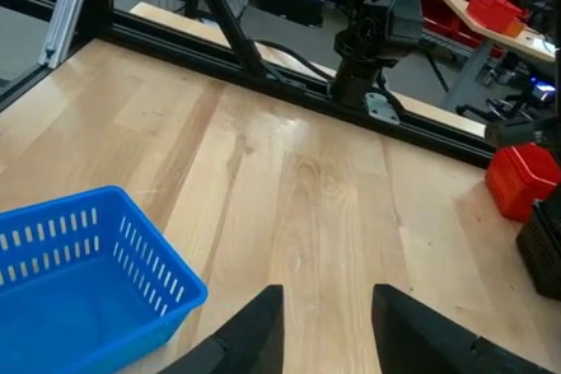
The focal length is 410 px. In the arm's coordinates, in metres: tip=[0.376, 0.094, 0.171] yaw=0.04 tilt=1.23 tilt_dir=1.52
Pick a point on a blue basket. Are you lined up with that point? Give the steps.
Blue basket: at (36, 293)
Going straight down, the gripper lands: below the image
Error right in the image ≈ -0.141 m
Error up in the image ≈ 0.106 m
Image right, in the arm's axes = (cos(yaw), sin(yaw)) = (cos(0.04), sin(0.04)) = (0.999, 0.040)
Image up, in the arm's axes = (-sin(yaw), cos(yaw)) = (-0.040, 0.999)
Move = error right × image right + error up × image up = -0.141 × (0.999, 0.040) + 0.106 × (-0.040, 0.999) = (-0.145, 0.100) m
New position = tip + move = (0.376, 0.094) + (-0.145, 0.100) = (0.231, 0.194) m
Length of the move = √((-0.145)² + 0.100²) = 0.176 m
Lined up (within 0.02 m)? 0.176 ≥ 0.02, so no
